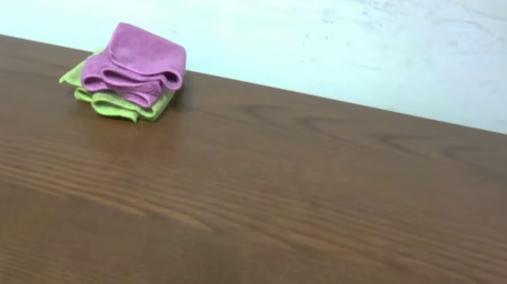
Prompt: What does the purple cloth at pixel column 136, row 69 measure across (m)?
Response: 0.105 m

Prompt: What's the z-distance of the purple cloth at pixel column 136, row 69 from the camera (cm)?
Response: 42.9 cm

